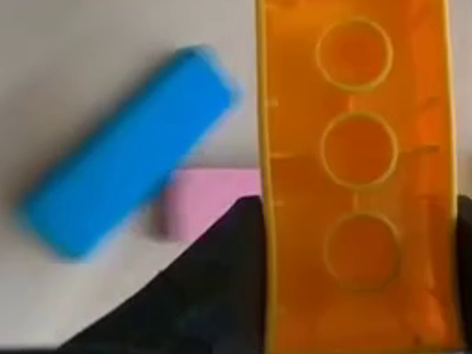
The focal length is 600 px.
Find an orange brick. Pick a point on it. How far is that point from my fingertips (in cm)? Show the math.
Where the fingertips would meet: at (347, 234), depth ≈ 10.9 cm
Orange brick: at (353, 155), depth ≈ 9.7 cm
Forward = object depth - fingertip depth = 9.7 - 10.9 = -1.2 cm
Right of the fingertips ≈ 0.0 cm
Down from the fingertips ≈ -1.5 cm
Total distance = sqrt(forward^2 + right^2 + down^2) = sqrt((-1.2)^2 + 0.0^2 + (-1.5)^2) = 1.9 cm
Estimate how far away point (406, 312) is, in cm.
9.3
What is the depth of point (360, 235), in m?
0.10
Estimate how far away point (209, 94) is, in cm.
19.6
